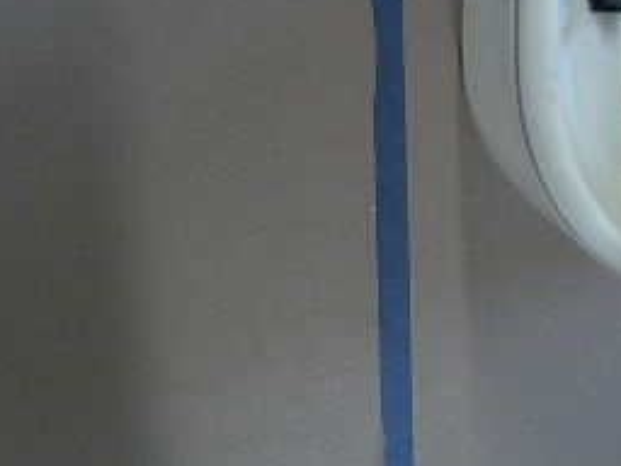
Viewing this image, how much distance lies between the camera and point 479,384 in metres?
0.37

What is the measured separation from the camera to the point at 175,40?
35.0cm

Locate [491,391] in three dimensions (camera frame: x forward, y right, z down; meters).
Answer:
(0.367, 0.059, 0.052)

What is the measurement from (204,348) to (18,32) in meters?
0.12

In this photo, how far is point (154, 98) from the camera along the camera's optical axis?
13.89 inches

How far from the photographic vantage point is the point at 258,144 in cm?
35.5

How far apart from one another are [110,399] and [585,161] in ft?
0.66

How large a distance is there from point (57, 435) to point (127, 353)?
36 mm

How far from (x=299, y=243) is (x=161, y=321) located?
51 mm

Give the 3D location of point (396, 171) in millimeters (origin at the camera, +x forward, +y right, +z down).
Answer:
(356, 27, -20)

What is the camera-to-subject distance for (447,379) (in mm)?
367

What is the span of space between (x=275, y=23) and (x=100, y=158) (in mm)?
70

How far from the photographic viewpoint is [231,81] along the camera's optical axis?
352mm

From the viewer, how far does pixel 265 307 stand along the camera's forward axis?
0.36 meters

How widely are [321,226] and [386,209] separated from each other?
0.071ft

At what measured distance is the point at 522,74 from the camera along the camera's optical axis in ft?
0.73

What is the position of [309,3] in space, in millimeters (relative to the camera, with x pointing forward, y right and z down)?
(348, 0, -72)

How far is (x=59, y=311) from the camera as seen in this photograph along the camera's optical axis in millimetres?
363
